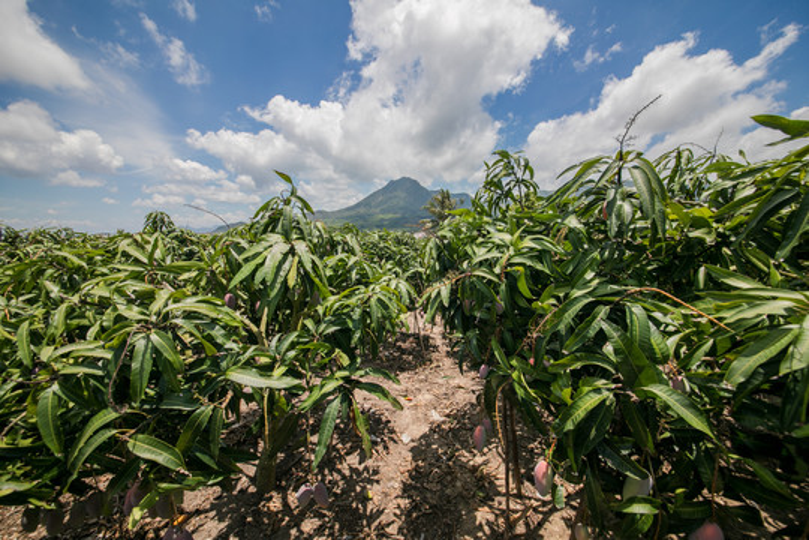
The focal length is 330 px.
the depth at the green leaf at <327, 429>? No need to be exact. That's 81 cm.
